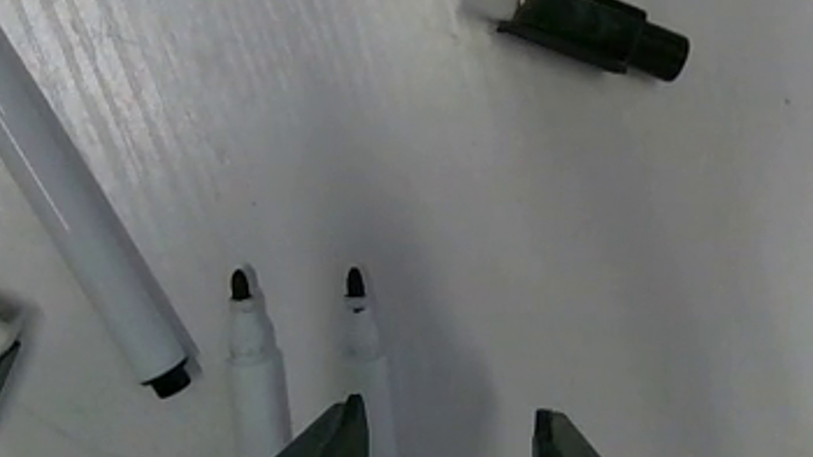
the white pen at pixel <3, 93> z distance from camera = 6 inches
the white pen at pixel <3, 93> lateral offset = Left by 3 inches
